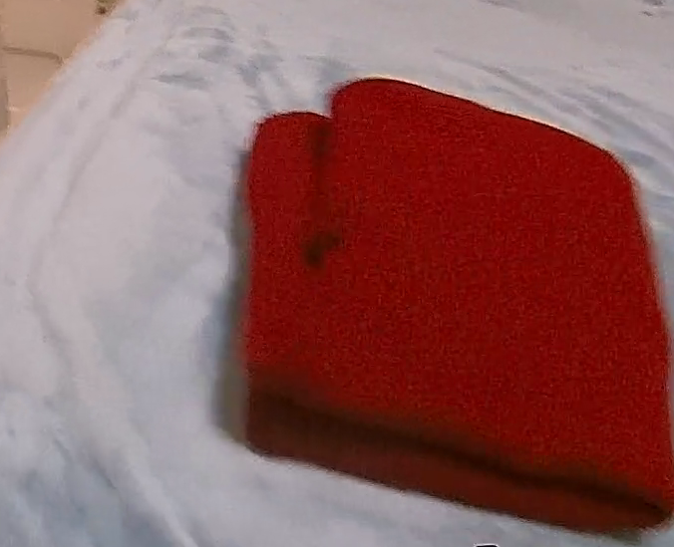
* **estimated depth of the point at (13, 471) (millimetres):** 323
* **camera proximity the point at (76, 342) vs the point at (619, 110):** point at (76, 342)
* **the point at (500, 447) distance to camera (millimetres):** 348
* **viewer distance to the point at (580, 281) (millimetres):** 421
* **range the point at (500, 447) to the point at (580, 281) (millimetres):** 126
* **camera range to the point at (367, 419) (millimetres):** 347
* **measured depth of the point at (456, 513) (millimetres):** 359
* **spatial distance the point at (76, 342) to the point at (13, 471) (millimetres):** 89
